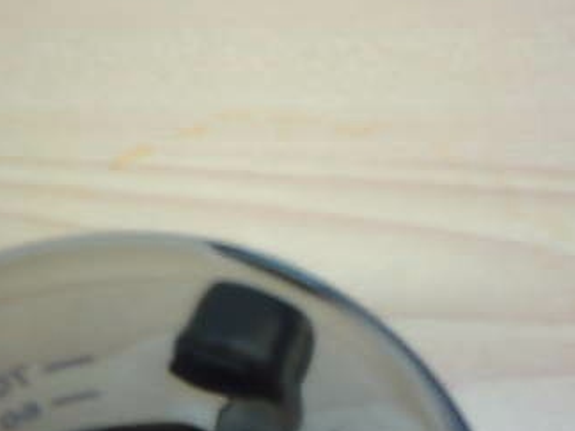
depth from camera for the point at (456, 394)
Around 0.132 m.
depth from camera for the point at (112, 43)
Around 0.227 m.
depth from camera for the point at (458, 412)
Around 0.130 m.
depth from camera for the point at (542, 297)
Around 0.145 m.
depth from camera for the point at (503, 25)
Around 0.212 m.
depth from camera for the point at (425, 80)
Around 0.197 m.
